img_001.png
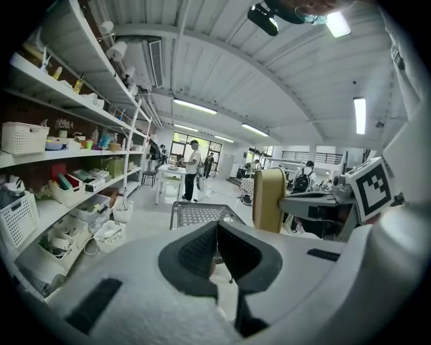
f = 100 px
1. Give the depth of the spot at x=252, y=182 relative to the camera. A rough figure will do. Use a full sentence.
From the viewpoint of this photo, the spot at x=252, y=182 is 322 centimetres away.
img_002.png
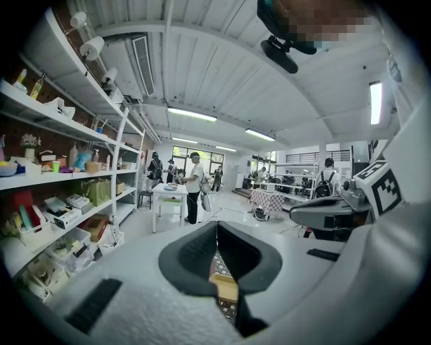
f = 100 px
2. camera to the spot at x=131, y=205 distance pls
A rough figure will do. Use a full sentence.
From the lens, the spot at x=131, y=205 is about 198 centimetres away.
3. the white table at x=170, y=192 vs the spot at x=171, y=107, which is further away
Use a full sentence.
Between the white table at x=170, y=192 and the spot at x=171, y=107, the one lying at greater depth is the spot at x=171, y=107.
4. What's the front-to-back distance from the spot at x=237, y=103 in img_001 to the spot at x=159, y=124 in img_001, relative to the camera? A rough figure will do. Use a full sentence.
The spot at x=159, y=124 in img_001 is farther from the camera than the spot at x=237, y=103 in img_001 by 200 centimetres.
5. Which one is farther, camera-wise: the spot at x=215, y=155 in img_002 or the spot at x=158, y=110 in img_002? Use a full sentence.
Looking at the spot at x=215, y=155 in img_002 and the spot at x=158, y=110 in img_002, the one further back is the spot at x=215, y=155 in img_002.
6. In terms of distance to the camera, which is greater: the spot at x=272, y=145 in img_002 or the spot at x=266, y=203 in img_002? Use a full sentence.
Measured from the camera, the farther of the spot at x=272, y=145 in img_002 and the spot at x=266, y=203 in img_002 is the spot at x=272, y=145 in img_002.
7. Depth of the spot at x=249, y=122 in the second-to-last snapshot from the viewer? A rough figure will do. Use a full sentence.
The picture puts the spot at x=249, y=122 in the second-to-last snapshot at a depth of 347 centimetres.
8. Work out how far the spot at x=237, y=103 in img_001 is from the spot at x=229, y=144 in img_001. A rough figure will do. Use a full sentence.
The spot at x=237, y=103 in img_001 and the spot at x=229, y=144 in img_001 are 303 centimetres apart.
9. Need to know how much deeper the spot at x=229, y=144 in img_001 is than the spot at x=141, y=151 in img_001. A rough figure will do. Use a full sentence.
How much farther the spot at x=229, y=144 in img_001 is than the spot at x=141, y=151 in img_001 from the camera: 334 centimetres.
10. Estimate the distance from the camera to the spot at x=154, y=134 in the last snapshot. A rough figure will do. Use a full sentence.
From the lens, the spot at x=154, y=134 in the last snapshot is about 398 centimetres away.
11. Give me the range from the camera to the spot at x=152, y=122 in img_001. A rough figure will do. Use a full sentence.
The camera depth at the spot at x=152, y=122 in img_001 is 449 centimetres.
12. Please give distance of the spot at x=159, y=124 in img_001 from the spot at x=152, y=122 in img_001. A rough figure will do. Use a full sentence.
The spot at x=159, y=124 in img_001 and the spot at x=152, y=122 in img_001 are 43 centimetres apart.
